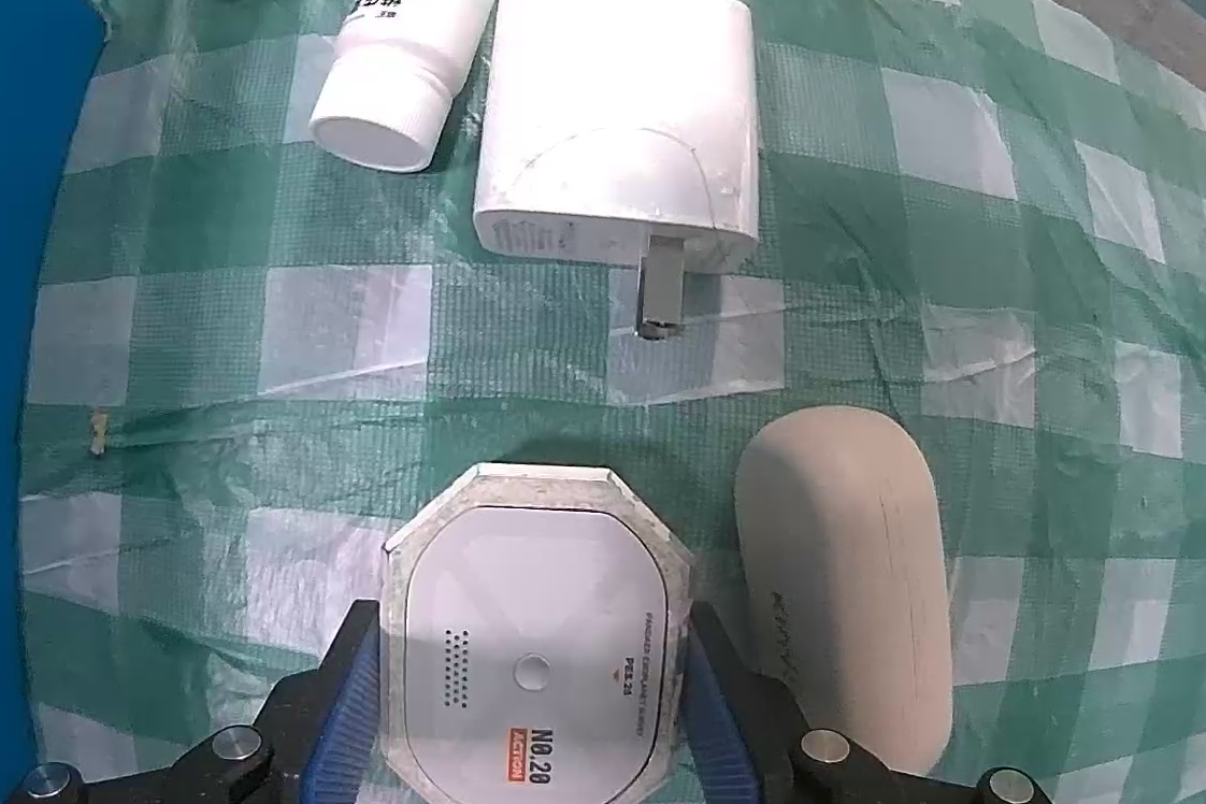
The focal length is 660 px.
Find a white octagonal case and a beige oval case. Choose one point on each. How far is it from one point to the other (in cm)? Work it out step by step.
White octagonal case: pixel (537, 606), depth ≈ 9.9 cm
Beige oval case: pixel (849, 585), depth ≈ 8.9 cm
Offset in the image plane ≈ 4.6 cm
Depth offset = 9.9 - 8.9 = 1.0 cm
Total distance = √(offset in the image plane² + depth offset²) = √(4.6² + 1.0²) = 4.7 cm
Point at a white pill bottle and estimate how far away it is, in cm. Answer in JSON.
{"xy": [408, 47], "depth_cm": 10.1}
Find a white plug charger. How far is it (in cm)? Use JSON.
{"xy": [623, 123], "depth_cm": 9.7}
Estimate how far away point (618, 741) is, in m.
0.099
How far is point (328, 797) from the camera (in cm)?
7.3
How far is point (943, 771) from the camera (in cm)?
12.1
